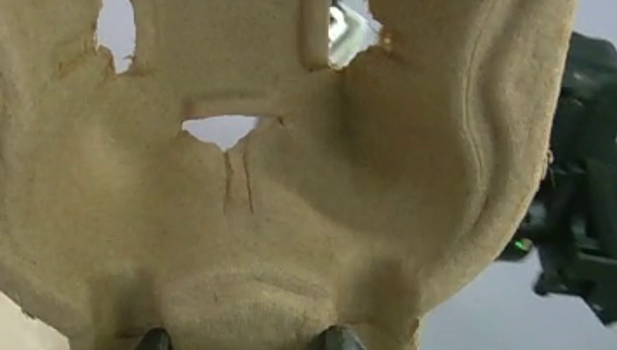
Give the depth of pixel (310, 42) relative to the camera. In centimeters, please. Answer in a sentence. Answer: The range from the camera to pixel (310, 42) is 15.0 centimeters.
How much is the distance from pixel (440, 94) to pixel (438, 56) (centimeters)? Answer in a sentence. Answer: The distance of pixel (440, 94) from pixel (438, 56) is about 0.6 centimeters.
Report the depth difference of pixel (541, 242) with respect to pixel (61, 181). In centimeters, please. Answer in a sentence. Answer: The extra depth of pixel (541, 242) over pixel (61, 181) is 25.2 centimeters.
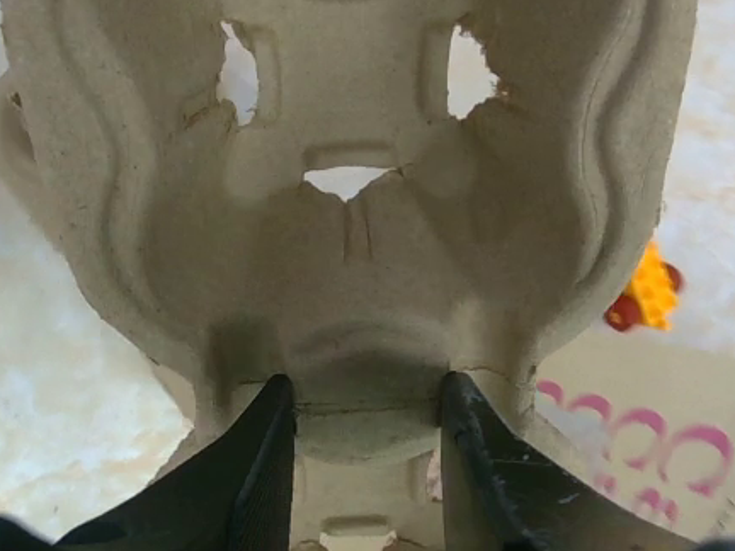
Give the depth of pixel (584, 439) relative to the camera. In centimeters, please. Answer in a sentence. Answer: The range from the camera to pixel (584, 439) is 35.1 centimeters.
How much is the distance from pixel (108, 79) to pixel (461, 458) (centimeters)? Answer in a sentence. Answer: The distance of pixel (108, 79) from pixel (461, 458) is about 7.8 centimeters.
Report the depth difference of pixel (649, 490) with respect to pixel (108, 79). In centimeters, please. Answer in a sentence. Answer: The extra depth of pixel (649, 490) over pixel (108, 79) is 19.2 centimeters.
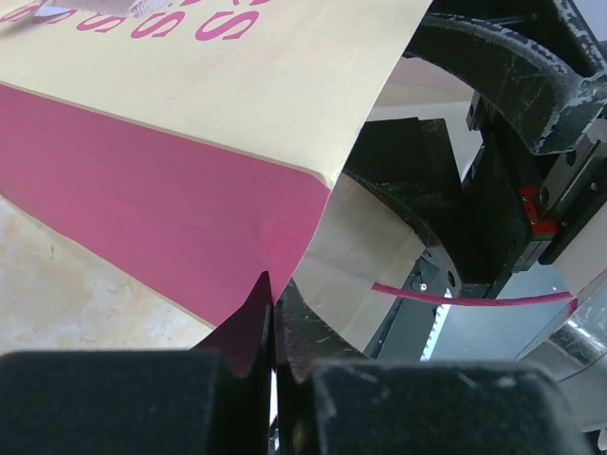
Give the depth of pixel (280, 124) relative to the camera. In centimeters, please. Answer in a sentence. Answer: The range from the camera to pixel (280, 124) is 10.1 centimeters.
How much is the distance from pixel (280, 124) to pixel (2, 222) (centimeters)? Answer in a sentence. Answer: The distance of pixel (280, 124) from pixel (2, 222) is about 27.2 centimeters.
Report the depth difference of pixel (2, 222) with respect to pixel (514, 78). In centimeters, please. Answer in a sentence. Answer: The extra depth of pixel (2, 222) over pixel (514, 78) is 16.4 centimeters.
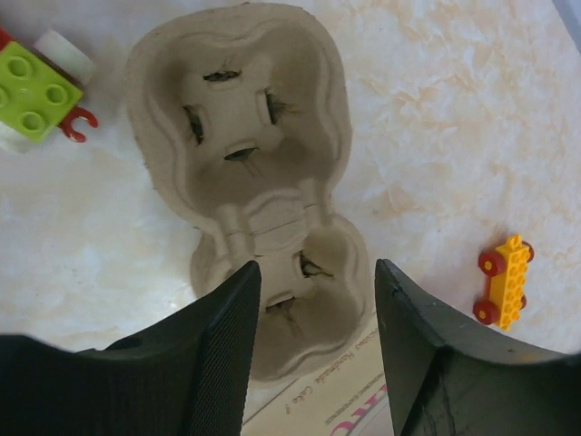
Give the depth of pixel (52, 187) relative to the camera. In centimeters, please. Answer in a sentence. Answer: The range from the camera to pixel (52, 187) is 23.8 centimeters.
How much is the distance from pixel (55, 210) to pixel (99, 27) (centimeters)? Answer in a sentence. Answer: The distance of pixel (55, 210) from pixel (99, 27) is about 10.8 centimeters.
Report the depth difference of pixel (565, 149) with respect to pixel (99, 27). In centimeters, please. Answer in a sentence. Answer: The extra depth of pixel (565, 149) over pixel (99, 27) is 21.1 centimeters.
